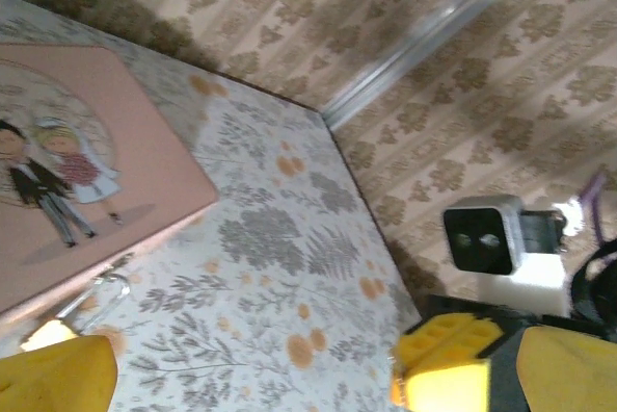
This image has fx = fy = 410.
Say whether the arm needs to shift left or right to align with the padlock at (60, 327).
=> Left.
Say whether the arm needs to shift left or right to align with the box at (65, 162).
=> Left.
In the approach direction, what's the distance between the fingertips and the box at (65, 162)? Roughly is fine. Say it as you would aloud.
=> Nineteen centimetres.
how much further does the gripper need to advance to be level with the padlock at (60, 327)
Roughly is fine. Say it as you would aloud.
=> Fourteen centimetres.
